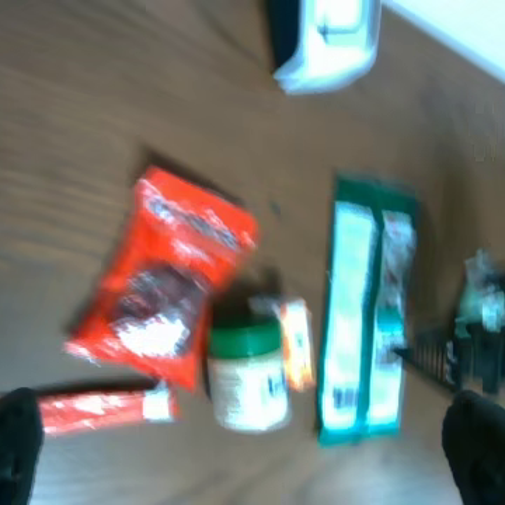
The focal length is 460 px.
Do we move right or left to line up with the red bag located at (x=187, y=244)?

left

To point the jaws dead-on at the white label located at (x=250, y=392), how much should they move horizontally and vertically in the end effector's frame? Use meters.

right by 0.009 / down by 0.193

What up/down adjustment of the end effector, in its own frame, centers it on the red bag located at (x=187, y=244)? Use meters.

down by 0.084

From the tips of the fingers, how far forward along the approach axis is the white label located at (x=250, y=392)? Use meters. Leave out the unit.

0.213

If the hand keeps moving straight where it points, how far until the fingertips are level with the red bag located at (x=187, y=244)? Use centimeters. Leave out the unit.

26.3

